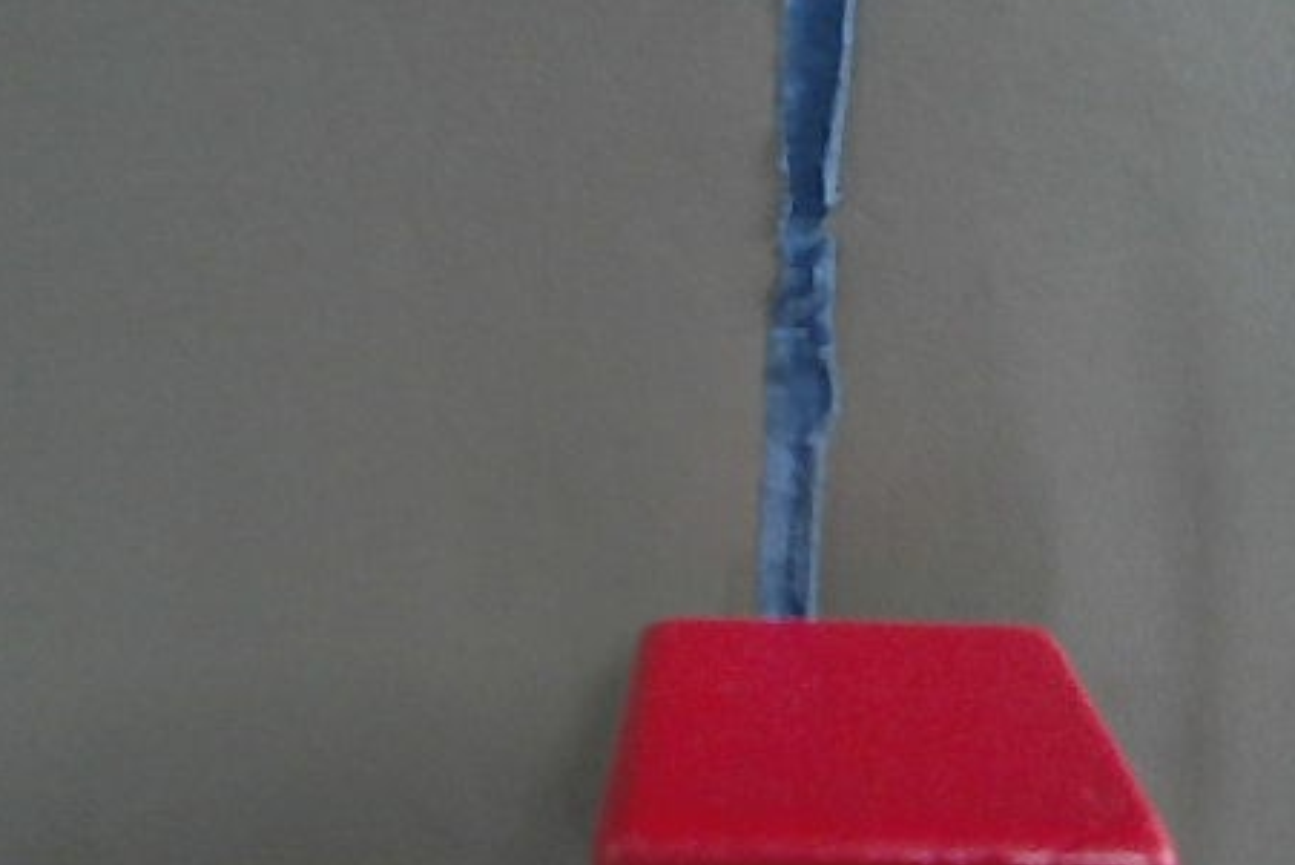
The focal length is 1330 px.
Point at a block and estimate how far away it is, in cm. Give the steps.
Location: (851, 803)
Endpoints: (607, 801), (1147, 801)
Size in pixels = 1147 - 607 = 540 px
True size ≈ 4.5 cm
Distance from the camera = focal length * true size / size in pixels = 1330 * 4.5 / 540 = 11.1 cm
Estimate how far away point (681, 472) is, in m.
0.168
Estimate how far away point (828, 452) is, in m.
0.168
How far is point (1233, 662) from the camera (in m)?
0.171
